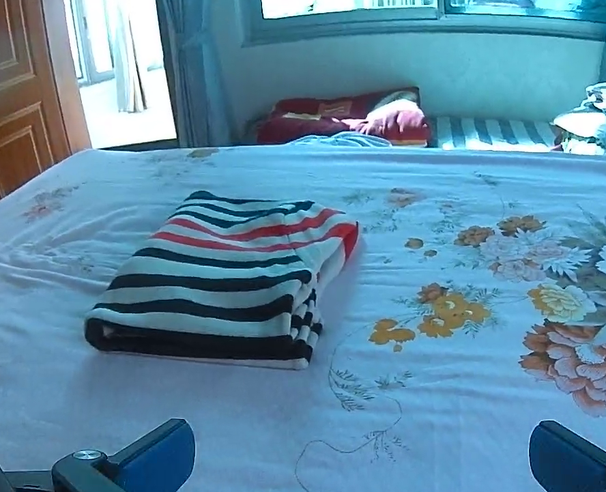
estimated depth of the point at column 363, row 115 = 1.94 m.
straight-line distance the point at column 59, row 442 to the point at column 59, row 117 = 2.71 m.
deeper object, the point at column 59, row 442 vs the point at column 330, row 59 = The point at column 330, row 59.
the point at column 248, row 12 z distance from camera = 2.23 m.
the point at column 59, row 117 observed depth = 2.63 m.
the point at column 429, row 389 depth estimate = 0.38 m.
